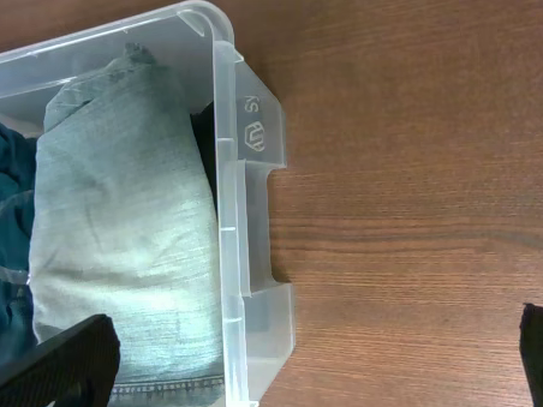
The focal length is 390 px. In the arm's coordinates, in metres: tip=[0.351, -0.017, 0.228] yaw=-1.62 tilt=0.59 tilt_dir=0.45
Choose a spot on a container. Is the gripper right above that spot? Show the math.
Container: at (1, 87)
Where the gripper would land: (389, 258)
Gap right in the picture ≈ -0.303 m
Gap up in the picture ≈ 0.138 m
Picture right, in the arm's axes = (cos(yaw), sin(yaw)) = (cos(-1.62), sin(-1.62)) = (-0.049, -0.999)
Picture up, in the arm's axes = (-sin(yaw), cos(yaw)) = (0.999, -0.049)
Move = gap right × picture right + gap up × picture up = -0.303 × (-0.049, -0.999) + 0.138 × (0.999, -0.049) = (0.153, 0.296) m
Goal = tip + move = (0.351, -0.017) + (0.153, 0.296) = (0.504, 0.279) m
Length of the move = √(0.153² + 0.296²) = 0.333 m
Lined up (within 0.02 m)? 0.333 ≥ 0.02, so no
